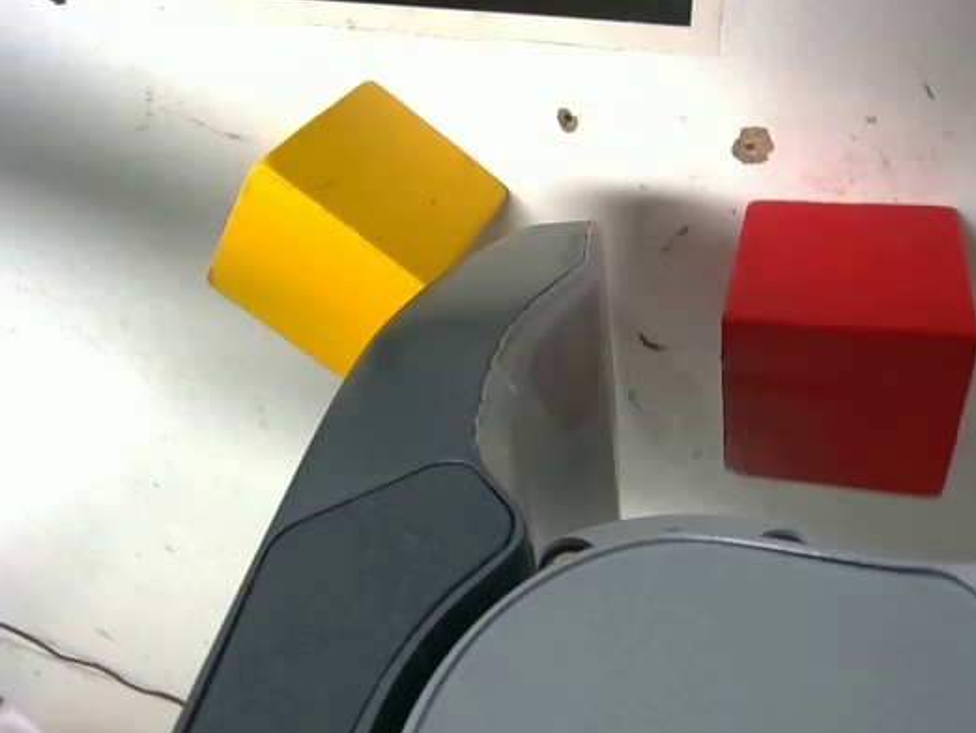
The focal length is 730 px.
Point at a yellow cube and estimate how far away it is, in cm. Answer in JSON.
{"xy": [367, 202], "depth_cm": 14.0}
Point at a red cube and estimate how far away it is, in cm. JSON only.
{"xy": [849, 315], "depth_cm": 11.9}
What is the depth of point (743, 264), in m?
0.133
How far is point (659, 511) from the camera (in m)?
0.224
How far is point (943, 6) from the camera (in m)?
0.121
